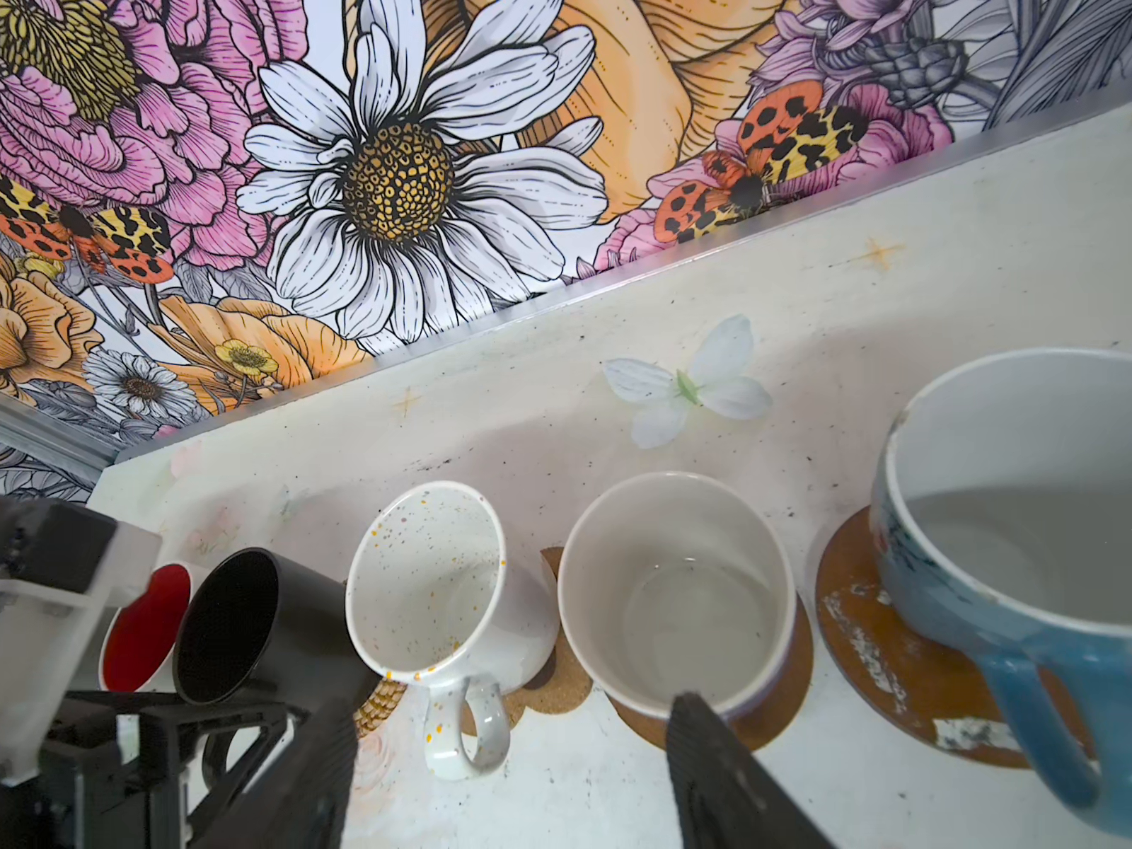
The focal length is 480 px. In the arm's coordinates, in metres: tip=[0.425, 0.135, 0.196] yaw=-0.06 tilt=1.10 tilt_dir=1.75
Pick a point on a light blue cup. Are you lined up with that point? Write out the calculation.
Light blue cup: at (1064, 499)
Going straight down, the gripper lands at: (669, 756)
Error right in the picture ~ 0.166 m
Error up in the picture ~ 0.071 m
Picture right, in the arm's axes = (cos(yaw), sin(yaw)) = (cos(-0.06), sin(-0.06)) = (0.998, -0.060)
Picture up, in the arm's axes = (-sin(yaw), cos(yaw)) = (0.060, 0.998)
Move = error right * picture right + error up * picture up = 0.166 * (0.998, -0.060) + 0.071 * (0.060, 0.998) = (0.170, 0.061) m
Goal = tip + move = (0.425, 0.135) + (0.170, 0.061) = (0.595, 0.196) m
Length of the move = sqrt(0.170**2 + 0.061**2) = 0.181 m
Lined up (within 0.02 m)? 0.181 >= 0.02, so no
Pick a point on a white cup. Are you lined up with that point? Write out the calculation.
White cup: at (677, 599)
Going straight down, the gripper lands at: (669, 756)
Error right in the picture ~ 0.019 m
Error up in the picture ~ 0.066 m
Picture right, in the arm's axes = (cos(yaw), sin(yaw)) = (cos(-0.06), sin(-0.06)) = (0.998, -0.060)
Picture up, in the arm's axes = (-sin(yaw), cos(yaw)) = (0.060, 0.998)
Move = error right * picture right + error up * picture up = 0.019 * (0.998, -0.060) + 0.066 * (0.060, 0.998) = (0.023, 0.065) m
Goal = tip + move = (0.425, 0.135) + (0.023, 0.065) = (0.448, 0.200) m
Length of the move = sqrt(0.023**2 + 0.065**2) = 0.069 m
Lined up (within 0.02 m)? 0.069 >= 0.02, so no
